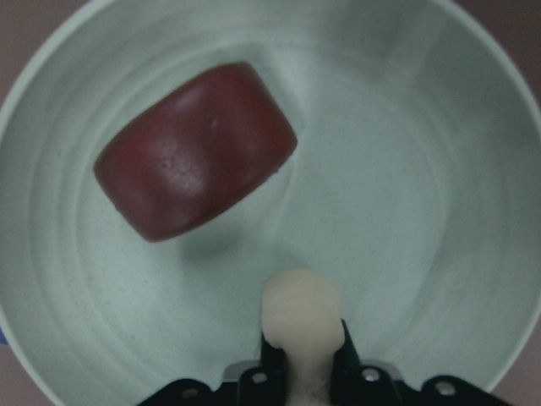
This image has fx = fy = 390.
In camera coordinates, the dark reddish-brown bun located at 193,161 has a depth of 10.8 cm.
Relative to the camera, the cream-white bun located at 299,309 sits at a depth of 14.0 cm.
Comparing the pale green plate located at 423,195 and point 220,103, the more distant object is the pale green plate located at 423,195.
The z-distance from the camera to point 12,66 is 13.8 cm.
As the crow flies, the pale green plate located at 423,195 to point 12,66 is 15.8 cm.
